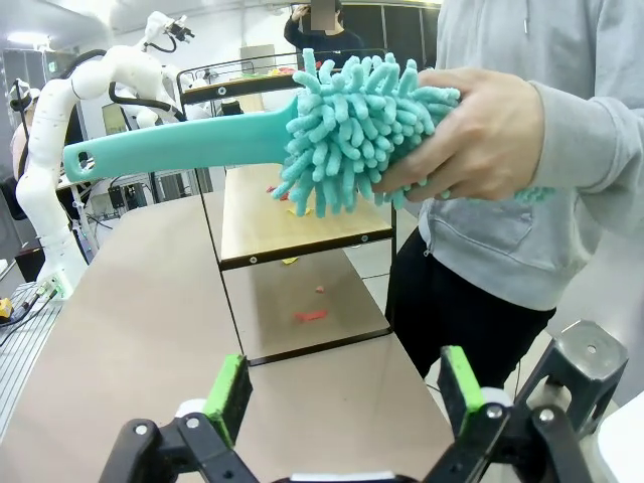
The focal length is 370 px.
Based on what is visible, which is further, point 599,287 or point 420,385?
point 599,287

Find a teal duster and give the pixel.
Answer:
(342, 132)

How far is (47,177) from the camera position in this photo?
31.26 inches

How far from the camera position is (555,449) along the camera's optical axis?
0.07 metres

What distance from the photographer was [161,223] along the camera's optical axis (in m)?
1.02

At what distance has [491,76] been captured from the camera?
7.43 inches

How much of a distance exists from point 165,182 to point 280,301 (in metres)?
2.18

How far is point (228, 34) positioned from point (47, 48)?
7.633 feet

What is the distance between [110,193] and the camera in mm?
2192

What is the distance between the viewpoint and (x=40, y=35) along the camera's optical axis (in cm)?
286.0

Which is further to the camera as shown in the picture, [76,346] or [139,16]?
[139,16]

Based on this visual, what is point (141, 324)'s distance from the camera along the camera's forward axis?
591 millimetres

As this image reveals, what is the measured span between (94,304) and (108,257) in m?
0.24

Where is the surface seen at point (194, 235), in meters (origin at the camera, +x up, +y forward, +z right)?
(0.040, 0.887, -0.293)

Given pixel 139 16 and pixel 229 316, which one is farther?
pixel 139 16

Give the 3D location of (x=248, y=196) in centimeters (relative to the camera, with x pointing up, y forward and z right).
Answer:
(8.7, 56.9, -10.1)

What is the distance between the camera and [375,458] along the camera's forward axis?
1.050 ft

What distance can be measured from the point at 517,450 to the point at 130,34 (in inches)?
204.21
